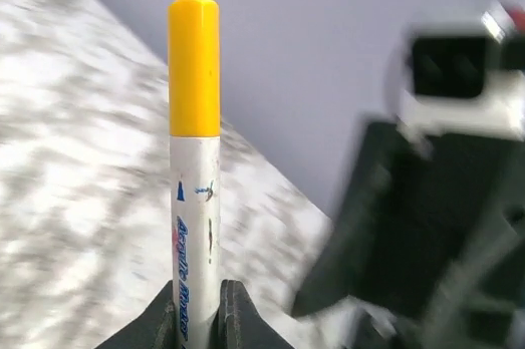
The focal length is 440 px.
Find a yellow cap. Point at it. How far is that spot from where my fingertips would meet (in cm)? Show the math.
Where the fingertips would meet: pixel (202, 290), depth ≈ 14.9 cm
Yellow cap: pixel (194, 12), depth ≈ 8.6 cm
Ahead = object depth - fingertip depth = 8.6 - 14.9 = -6.3 cm
Right of the fingertips ≈ 0.1 cm
Down from the fingertips ≈ -6.3 cm
Straight-line distance = √(ahead² + right² + down²) = √((-6.3)² + 0.1² + (-6.3)²) = 8.9 cm
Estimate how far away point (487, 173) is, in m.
0.207
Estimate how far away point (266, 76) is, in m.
0.745
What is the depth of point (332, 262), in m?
0.192
